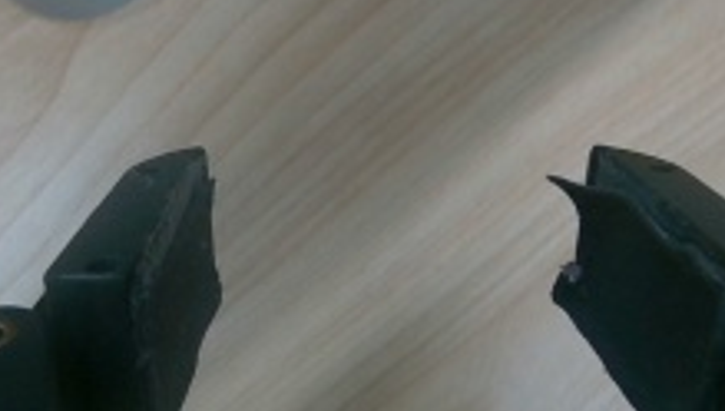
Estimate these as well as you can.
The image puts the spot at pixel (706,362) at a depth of 78 mm.
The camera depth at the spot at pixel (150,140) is 164 mm.
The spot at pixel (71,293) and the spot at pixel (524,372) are 104 mm apart.
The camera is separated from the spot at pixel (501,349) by 153 mm.
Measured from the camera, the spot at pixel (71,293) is 75 mm away.
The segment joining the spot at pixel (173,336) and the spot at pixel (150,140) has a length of 87 mm.
